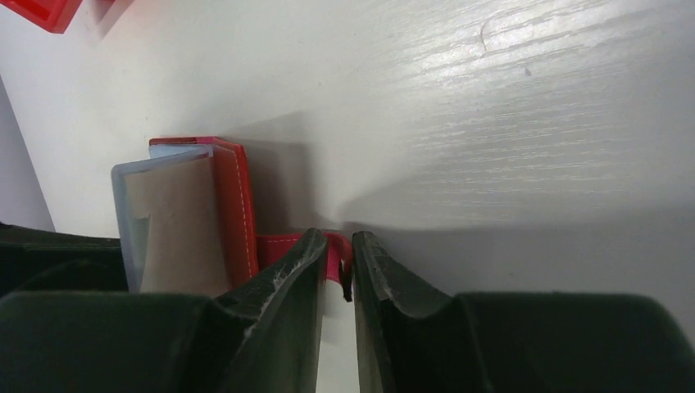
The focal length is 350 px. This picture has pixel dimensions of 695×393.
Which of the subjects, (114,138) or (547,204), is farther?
(114,138)

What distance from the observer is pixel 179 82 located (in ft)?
0.722

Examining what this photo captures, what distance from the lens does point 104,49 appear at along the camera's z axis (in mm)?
278

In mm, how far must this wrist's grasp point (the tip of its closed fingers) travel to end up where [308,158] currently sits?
41

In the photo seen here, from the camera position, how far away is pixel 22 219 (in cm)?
58.1

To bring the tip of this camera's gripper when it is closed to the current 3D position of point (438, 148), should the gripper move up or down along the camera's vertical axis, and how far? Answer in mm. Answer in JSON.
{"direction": "up", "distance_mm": 34}

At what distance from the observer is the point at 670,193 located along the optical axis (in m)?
0.087

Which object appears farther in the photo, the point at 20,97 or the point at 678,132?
the point at 20,97

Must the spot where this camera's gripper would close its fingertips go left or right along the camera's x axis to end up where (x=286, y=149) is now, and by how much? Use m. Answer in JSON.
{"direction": "left", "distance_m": 0.026}

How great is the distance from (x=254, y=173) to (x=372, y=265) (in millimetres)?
113

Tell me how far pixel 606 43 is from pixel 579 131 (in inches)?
0.87

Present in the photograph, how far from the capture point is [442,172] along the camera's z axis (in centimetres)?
12.5

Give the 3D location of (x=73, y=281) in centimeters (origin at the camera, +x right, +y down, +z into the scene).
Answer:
(-13.4, 4.3, 17.2)

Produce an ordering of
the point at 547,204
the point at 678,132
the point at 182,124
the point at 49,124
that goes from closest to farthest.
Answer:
the point at 678,132, the point at 547,204, the point at 182,124, the point at 49,124

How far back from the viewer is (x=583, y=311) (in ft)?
0.108

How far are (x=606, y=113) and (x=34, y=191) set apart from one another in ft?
2.554

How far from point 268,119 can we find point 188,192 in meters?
0.052

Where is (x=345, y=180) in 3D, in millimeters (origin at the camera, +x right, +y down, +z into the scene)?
(0, -6, 154)

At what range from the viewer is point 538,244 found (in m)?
0.110

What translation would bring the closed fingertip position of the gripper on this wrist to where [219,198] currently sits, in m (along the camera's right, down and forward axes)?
(-0.057, -0.017, 0.018)

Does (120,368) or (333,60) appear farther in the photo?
(333,60)

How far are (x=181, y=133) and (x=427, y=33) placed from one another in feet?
0.593

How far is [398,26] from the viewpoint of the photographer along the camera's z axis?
121 mm

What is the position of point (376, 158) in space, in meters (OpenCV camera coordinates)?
(0.013, -0.015, 0.141)

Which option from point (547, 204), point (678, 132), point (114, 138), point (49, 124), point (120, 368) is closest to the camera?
point (120, 368)

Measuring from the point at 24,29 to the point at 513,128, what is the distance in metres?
0.535

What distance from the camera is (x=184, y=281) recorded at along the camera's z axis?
15.5cm
